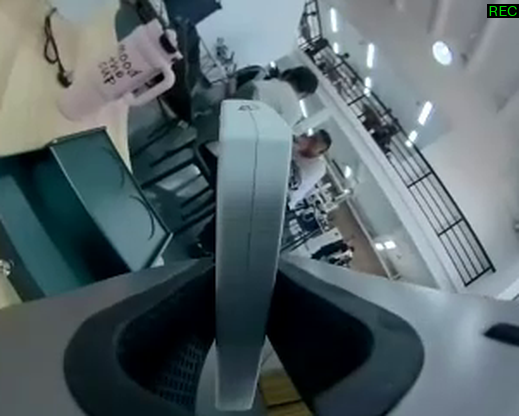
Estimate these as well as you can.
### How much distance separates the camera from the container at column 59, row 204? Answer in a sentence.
The range from the camera to the container at column 59, row 204 is 33.1 cm.

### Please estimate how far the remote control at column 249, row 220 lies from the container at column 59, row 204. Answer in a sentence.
Measured point to point, the remote control at column 249, row 220 and the container at column 59, row 204 are 38.4 cm apart.

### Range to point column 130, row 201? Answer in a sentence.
Seen from the camera, point column 130, row 201 lies at a depth of 43.7 cm.

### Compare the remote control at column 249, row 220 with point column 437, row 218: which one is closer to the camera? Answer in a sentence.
Between the remote control at column 249, row 220 and point column 437, row 218, the lens is nearest to the remote control at column 249, row 220.

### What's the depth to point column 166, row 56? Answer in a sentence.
In camera coordinates, point column 166, row 56 has a depth of 38.1 cm.

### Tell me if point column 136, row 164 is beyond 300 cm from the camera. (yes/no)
no

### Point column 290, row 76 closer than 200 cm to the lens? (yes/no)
yes

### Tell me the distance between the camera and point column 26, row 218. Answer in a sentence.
Point column 26, row 218 has a depth from the camera of 29.2 cm.

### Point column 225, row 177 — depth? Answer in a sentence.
The image puts point column 225, row 177 at a depth of 7.3 cm.

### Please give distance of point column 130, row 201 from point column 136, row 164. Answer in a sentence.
In the real scene, point column 130, row 201 and point column 136, row 164 are separated by 120.5 cm, point to point.

